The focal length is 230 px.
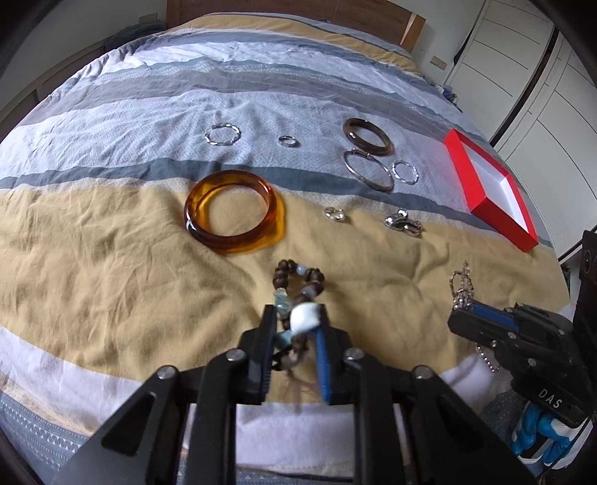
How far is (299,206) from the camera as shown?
189mm

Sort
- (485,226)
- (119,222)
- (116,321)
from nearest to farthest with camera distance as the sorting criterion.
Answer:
1. (116,321)
2. (119,222)
3. (485,226)

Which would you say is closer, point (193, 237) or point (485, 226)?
point (193, 237)

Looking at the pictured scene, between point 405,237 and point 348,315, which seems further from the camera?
point 405,237

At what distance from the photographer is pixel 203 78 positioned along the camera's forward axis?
1.016 ft

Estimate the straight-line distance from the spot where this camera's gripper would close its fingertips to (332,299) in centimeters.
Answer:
3.5

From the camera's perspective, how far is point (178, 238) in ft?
0.494

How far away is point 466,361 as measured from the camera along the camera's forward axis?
0.153 m

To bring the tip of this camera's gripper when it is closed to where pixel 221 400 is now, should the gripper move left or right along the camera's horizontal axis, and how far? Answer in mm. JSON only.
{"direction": "left", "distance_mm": 21}

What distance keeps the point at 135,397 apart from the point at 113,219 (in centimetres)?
16.0

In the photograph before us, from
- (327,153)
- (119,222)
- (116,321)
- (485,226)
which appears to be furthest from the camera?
(485,226)

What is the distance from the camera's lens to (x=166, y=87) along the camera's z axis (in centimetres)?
27.8

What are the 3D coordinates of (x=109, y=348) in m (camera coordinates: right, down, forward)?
(-0.124, 0.065, 0.105)

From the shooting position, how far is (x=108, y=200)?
154 mm

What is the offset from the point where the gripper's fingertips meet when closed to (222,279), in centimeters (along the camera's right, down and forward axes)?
(-4.8, -1.6, 1.7)

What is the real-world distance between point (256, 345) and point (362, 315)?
0.302ft

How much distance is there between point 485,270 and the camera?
21.3 centimetres

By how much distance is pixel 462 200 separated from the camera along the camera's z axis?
0.891ft

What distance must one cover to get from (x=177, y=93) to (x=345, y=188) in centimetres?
31.1

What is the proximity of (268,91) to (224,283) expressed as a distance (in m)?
0.316

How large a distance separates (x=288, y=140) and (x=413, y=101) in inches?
21.00

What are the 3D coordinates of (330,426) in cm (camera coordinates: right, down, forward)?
(2.2, 10.9, 11.1)

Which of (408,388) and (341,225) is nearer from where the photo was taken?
(408,388)

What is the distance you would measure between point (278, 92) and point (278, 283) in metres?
0.313

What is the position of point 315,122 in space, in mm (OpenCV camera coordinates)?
(27, -172, 272)

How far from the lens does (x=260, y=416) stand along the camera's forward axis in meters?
0.110

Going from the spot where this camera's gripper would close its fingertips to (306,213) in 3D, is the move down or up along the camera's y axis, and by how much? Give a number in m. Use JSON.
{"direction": "up", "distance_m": 0.065}
